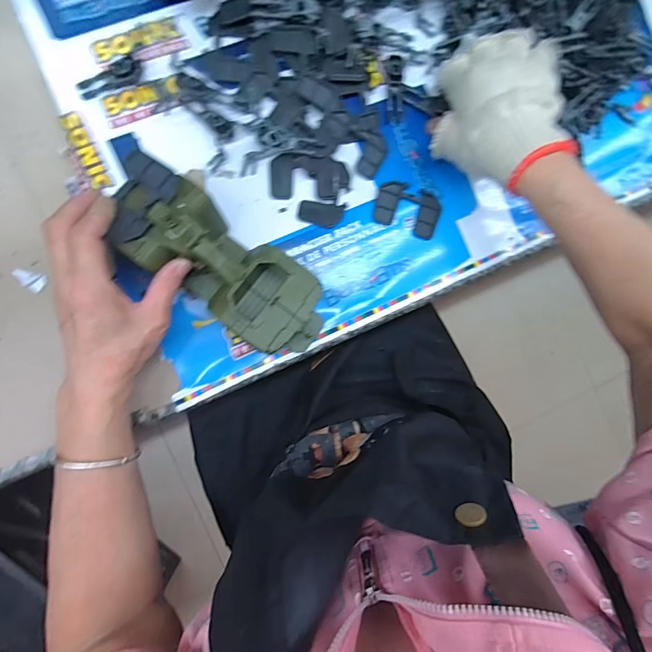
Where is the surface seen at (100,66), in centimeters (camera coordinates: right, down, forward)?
(-21.1, -24.5, 39.3)

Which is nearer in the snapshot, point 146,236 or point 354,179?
point 146,236

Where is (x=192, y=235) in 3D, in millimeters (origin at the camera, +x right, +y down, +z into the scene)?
(-102, -70, 316)

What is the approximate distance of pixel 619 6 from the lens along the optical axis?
371mm

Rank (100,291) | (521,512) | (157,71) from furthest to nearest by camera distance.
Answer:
(157,71) > (100,291) > (521,512)

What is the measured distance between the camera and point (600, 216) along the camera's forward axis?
0.291 metres

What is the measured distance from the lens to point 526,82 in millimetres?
324

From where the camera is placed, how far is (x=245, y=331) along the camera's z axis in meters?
0.321

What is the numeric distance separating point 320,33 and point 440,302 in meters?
0.968

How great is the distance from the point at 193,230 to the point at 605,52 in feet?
1.488

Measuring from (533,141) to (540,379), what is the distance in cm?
93.7

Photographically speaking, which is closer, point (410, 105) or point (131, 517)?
point (131, 517)

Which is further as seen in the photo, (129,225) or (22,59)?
(22,59)

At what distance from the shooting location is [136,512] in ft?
1.041

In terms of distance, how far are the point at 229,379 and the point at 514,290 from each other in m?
0.960

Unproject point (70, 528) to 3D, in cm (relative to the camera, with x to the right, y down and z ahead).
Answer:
(-18.7, 15.0, 29.8)

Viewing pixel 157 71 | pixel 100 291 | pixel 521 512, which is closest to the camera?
pixel 521 512

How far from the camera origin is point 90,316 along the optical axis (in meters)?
0.295

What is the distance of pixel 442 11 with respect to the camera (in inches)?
15.97

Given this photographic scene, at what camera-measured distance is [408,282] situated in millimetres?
403

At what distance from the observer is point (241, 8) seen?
39.8cm

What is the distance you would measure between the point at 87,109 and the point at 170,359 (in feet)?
0.801

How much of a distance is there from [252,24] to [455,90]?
0.211 m
